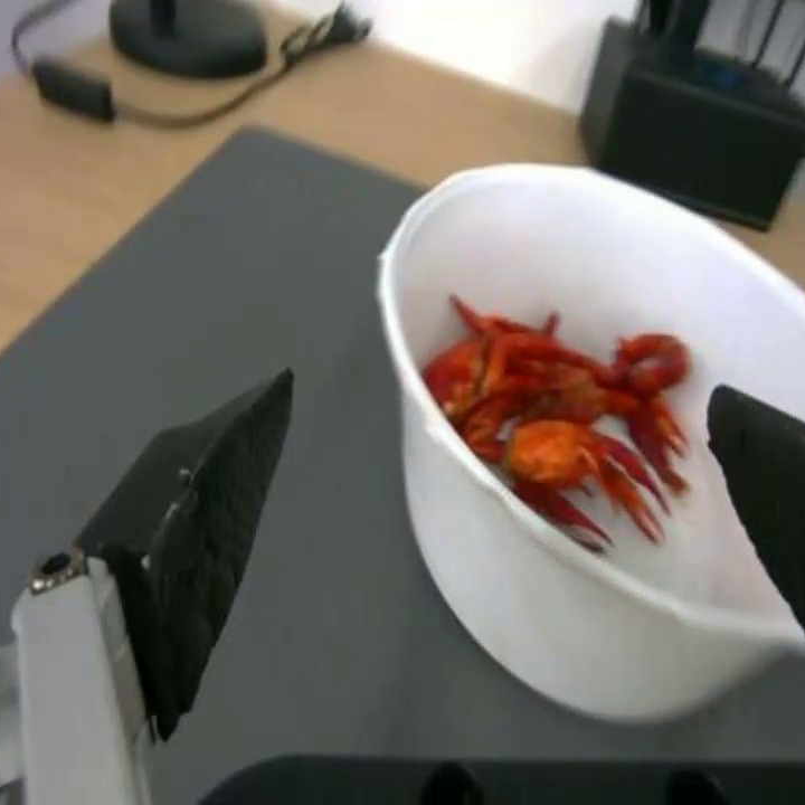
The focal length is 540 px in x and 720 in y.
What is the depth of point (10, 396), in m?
0.26
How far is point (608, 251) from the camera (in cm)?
34.5
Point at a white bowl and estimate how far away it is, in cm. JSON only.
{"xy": [642, 630], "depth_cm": 18.0}
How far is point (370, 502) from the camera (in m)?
0.28
